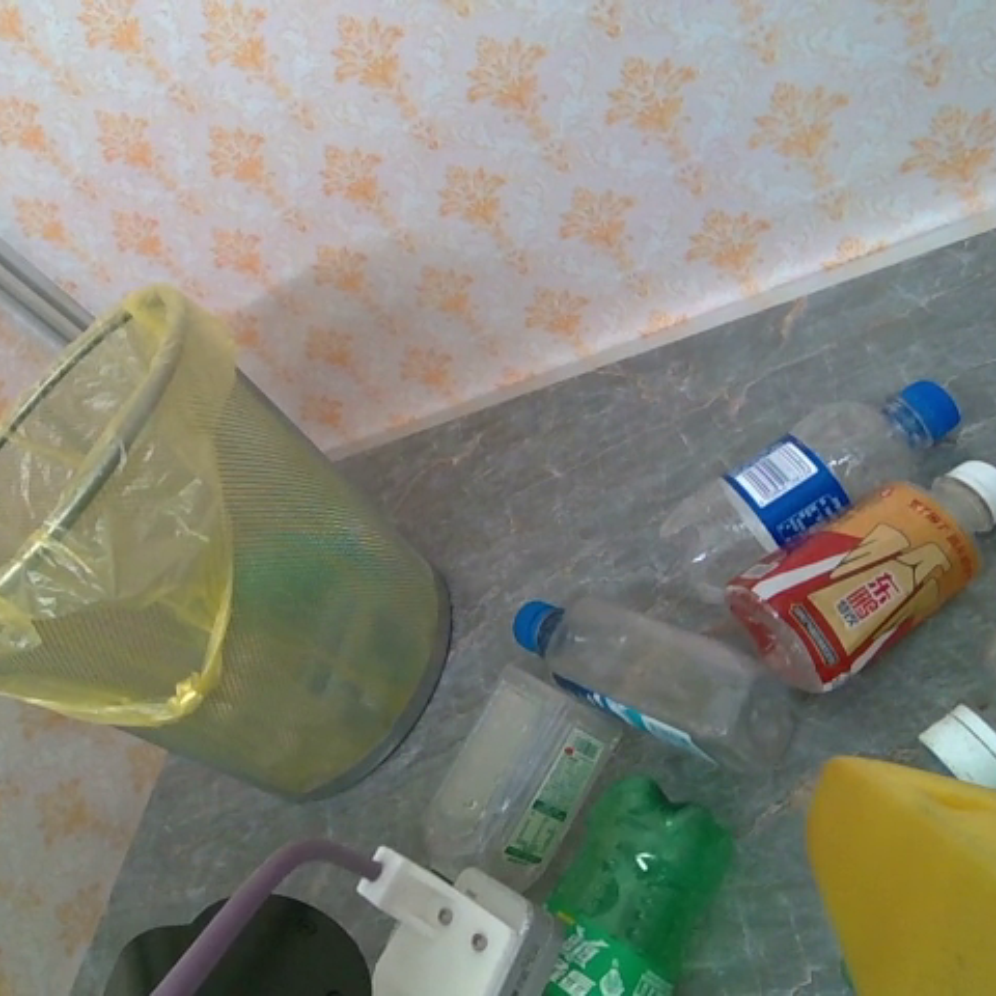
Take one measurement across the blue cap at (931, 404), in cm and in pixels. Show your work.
Real span ≈ 2.9 cm
Endpoints: (915, 382), (949, 429)
Apparent span = √((949 - 915)² + (429 - 382)²) = 58 px
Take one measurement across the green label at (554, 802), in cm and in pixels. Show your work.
Real span ≈ 7.1 cm
Endpoints: (521, 861), (592, 737)
Apparent span = √((592 - 521)² + (861 - 737)²) = 143 px
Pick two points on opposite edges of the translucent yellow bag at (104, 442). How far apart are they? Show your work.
Real span ≈ 26.2 cm
Endpoints: (40, 704), (141, 293)
Apparent span = √((141 - 40)² + (704 - 293)²) = 423 px
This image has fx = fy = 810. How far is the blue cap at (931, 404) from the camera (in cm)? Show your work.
Distance = focal length · real span / apparent span = 810 · 2.9 / 58 = 40.5 cm
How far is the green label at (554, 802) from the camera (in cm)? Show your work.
Distance = focal length · real span / apparent span = 810 · 7.1 / 143 = 40.2 cm
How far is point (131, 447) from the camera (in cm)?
39.3
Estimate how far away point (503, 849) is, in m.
0.395
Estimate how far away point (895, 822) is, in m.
0.078
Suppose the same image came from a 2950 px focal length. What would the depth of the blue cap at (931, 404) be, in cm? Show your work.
Distance = focal length · real span / apparent span = 2950 · 2.9 / 58 = 147.5 cm
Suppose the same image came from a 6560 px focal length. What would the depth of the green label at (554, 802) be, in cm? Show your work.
Distance = focal length · real span / apparent span = 6560 · 7.1 / 143 = 325.7 cm
